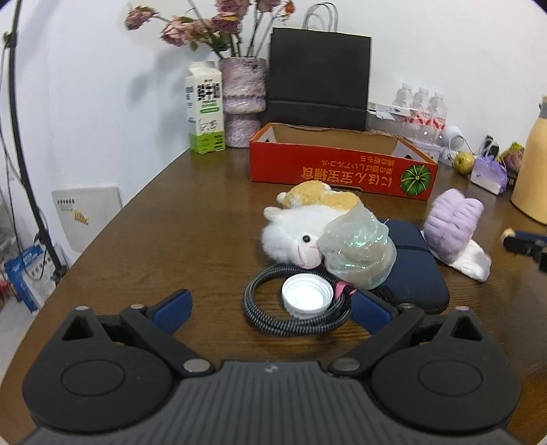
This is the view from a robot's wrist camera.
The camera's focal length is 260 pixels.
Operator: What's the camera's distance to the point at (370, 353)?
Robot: Approx. 6.4 cm.
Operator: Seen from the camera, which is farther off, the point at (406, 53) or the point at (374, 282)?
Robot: The point at (406, 53).
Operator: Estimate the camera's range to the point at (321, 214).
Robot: Approx. 22.4 cm.
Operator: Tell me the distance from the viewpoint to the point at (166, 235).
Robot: Approx. 28.9 cm.
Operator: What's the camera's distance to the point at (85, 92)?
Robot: Approx. 62.8 cm.
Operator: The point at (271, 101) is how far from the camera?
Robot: Approx. 57.8 cm.
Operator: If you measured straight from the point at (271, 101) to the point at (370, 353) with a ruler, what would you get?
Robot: Approx. 62.1 cm.
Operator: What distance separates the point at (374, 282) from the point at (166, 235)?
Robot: Approx. 23.5 cm.
